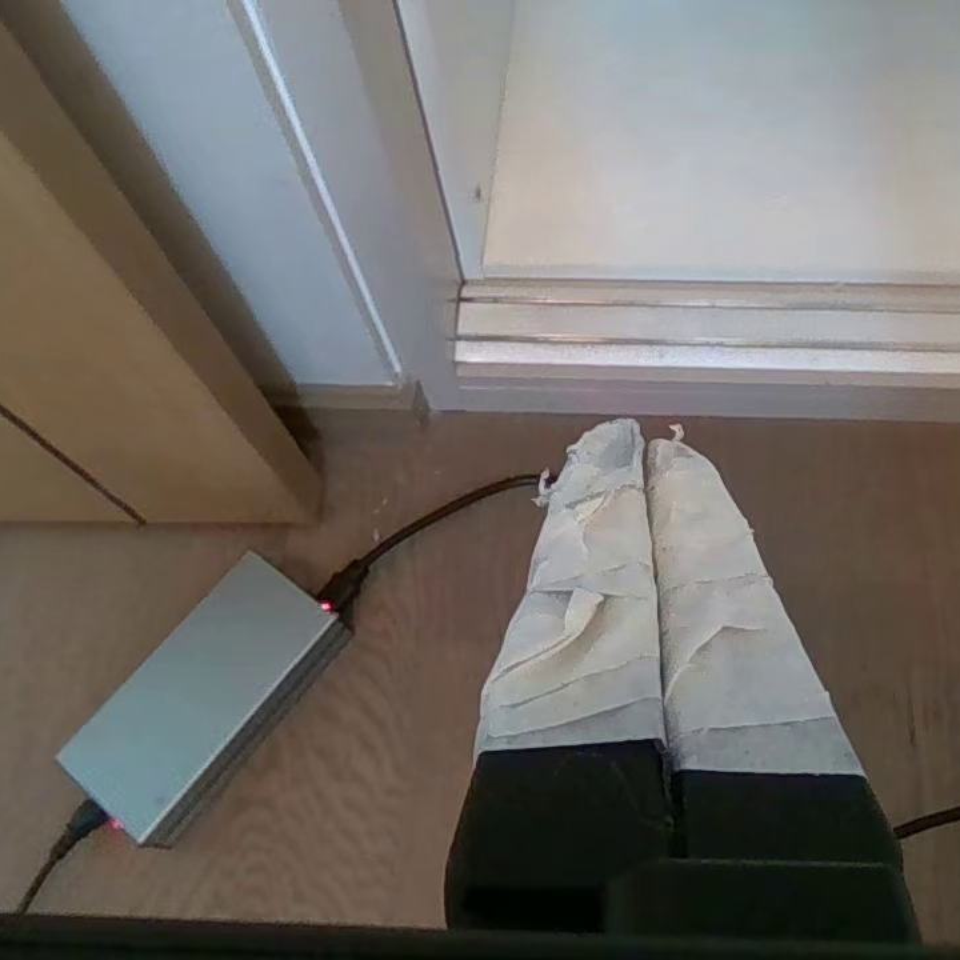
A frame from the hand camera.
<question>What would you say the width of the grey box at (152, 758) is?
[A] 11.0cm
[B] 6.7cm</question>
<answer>A</answer>
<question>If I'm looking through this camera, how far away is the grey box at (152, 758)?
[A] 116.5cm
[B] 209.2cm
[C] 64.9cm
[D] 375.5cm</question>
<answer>C</answer>
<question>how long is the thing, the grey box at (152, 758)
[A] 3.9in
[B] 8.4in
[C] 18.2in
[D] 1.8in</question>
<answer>B</answer>
